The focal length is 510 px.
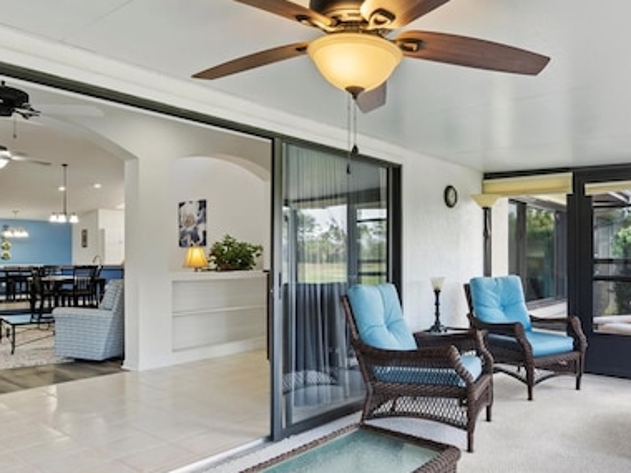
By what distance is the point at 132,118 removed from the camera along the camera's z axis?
5641 millimetres

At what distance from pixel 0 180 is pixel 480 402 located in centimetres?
1039

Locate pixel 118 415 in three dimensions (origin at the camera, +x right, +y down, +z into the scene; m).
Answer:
(-1.41, 1.32, 4.06)

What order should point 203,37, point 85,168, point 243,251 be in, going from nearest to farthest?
1. point 203,37
2. point 243,251
3. point 85,168

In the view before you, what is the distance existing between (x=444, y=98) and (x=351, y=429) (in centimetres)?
201

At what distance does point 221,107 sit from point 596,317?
166 inches

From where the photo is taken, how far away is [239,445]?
10.8 feet

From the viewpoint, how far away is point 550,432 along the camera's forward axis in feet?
10.7

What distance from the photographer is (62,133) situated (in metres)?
7.14

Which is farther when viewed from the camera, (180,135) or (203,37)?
(180,135)

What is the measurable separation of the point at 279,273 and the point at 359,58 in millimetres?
2106

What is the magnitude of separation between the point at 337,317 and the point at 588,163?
10.4ft

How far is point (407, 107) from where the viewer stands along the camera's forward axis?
331cm

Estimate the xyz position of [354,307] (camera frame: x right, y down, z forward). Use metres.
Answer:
(0.30, 0.51, 3.66)

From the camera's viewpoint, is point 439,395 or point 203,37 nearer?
point 203,37

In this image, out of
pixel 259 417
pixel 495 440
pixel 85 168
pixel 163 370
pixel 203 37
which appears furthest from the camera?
pixel 85 168

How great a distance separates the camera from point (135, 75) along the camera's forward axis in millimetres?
2922

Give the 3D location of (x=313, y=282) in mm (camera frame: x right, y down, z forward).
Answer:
(4, 344, 3817)

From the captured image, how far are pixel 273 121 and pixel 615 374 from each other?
4130 millimetres

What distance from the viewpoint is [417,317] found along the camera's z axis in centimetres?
487

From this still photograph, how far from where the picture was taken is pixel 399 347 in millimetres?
3770

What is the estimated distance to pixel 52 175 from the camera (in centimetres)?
1030

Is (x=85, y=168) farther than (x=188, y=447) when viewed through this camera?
Yes
